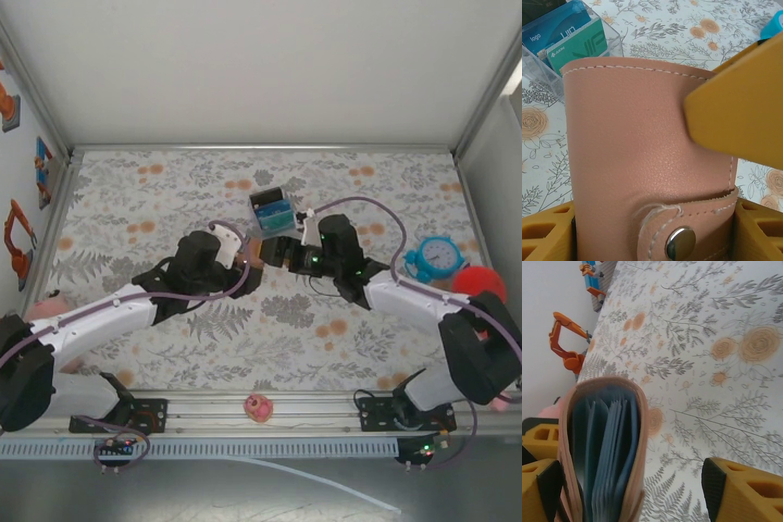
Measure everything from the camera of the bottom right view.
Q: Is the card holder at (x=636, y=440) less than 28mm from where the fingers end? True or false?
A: True
